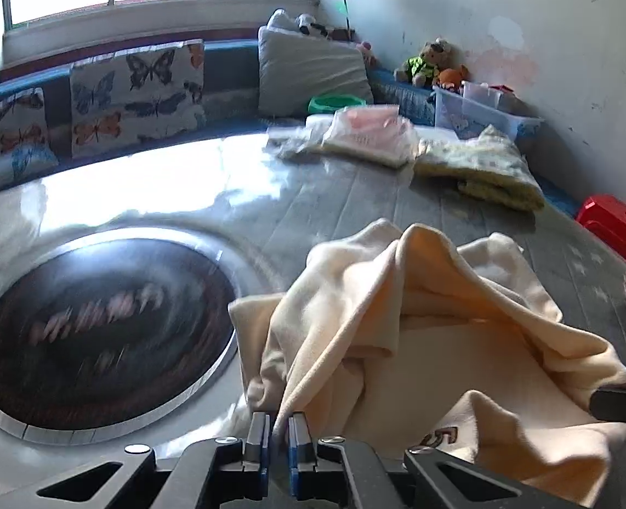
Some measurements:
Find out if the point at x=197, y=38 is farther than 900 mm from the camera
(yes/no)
Yes.
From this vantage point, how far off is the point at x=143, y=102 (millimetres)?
1577 mm.
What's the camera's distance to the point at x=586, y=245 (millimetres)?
453 mm.
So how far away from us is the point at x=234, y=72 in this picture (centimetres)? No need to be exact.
184 cm.
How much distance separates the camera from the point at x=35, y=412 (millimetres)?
200 mm.
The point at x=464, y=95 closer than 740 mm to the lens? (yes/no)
No.
